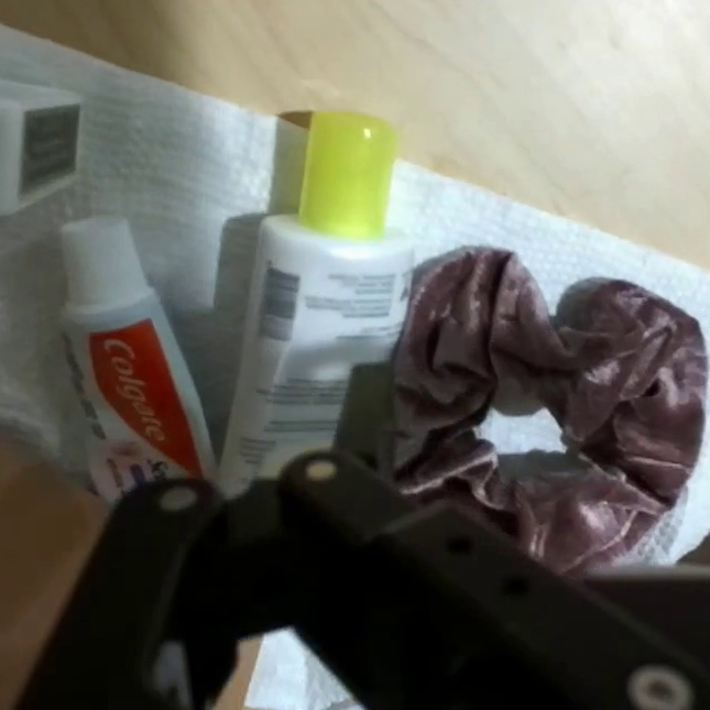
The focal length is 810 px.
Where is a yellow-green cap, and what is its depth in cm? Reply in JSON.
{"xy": [350, 157], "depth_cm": 19.6}
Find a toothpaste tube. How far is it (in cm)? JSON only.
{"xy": [134, 386], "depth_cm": 20.6}
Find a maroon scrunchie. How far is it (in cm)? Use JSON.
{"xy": [614, 367], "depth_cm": 22.6}
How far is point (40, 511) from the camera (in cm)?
22.7
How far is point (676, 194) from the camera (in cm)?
24.1
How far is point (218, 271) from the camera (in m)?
0.219
